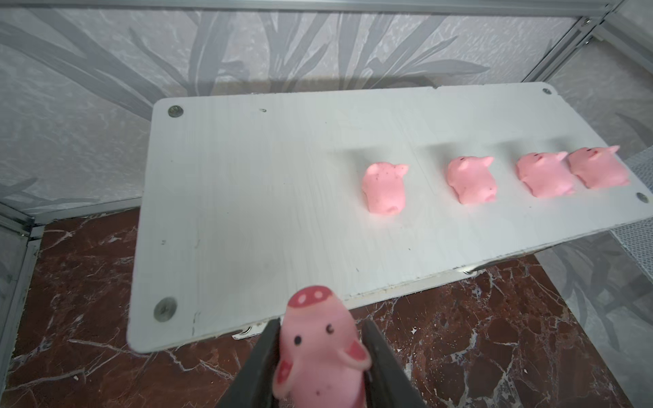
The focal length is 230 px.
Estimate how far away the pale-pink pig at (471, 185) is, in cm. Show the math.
Physical size ~ 3.9 cm
Edge pixels: (468, 156), (474, 203)
Size in pixels = sqrt((474 - 468)**2 + (203 - 156)**2) = 47 px
Depth = focal length * physical size / size in pixels = 230 * 3.9 / 47 = 19.1 cm
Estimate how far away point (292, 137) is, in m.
0.217
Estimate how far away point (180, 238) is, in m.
0.161
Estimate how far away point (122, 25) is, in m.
0.290
